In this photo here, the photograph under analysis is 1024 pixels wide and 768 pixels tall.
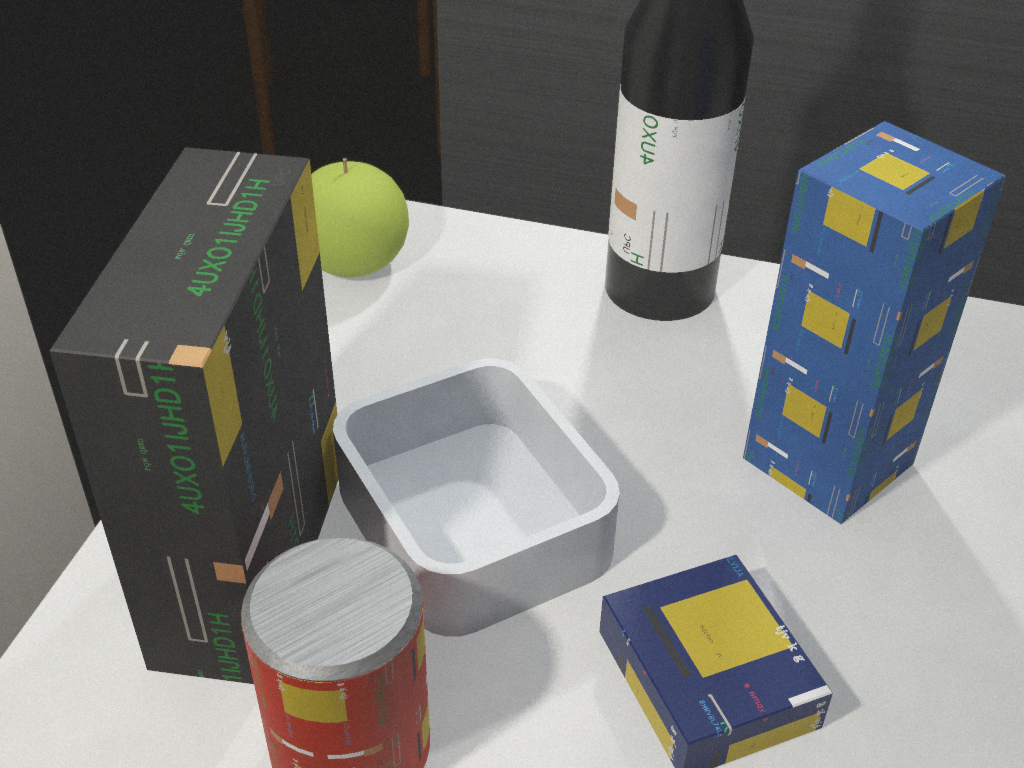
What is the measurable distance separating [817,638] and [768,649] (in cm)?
5.4

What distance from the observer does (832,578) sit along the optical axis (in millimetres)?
657

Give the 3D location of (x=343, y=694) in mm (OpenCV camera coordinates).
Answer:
(-66, 122, 486)

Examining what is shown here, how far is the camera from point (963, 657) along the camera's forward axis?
0.620 m

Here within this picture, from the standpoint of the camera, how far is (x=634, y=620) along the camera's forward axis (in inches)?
23.50

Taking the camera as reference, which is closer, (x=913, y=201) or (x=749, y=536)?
(x=913, y=201)

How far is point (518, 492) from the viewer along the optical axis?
697mm

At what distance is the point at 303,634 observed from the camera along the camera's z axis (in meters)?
0.490

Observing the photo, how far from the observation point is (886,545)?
26.58 inches

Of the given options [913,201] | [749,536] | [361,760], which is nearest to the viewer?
[361,760]

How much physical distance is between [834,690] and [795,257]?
0.215 meters

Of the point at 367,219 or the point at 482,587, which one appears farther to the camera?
the point at 367,219

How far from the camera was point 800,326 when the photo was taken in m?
0.640

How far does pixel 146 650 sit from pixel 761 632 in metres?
0.297

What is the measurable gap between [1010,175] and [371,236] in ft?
1.926

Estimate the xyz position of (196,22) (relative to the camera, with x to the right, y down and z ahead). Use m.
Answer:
(-0.824, -0.944, 3.216)

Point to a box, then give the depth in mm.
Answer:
(866, 313), 602 mm

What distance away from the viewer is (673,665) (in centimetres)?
57.8
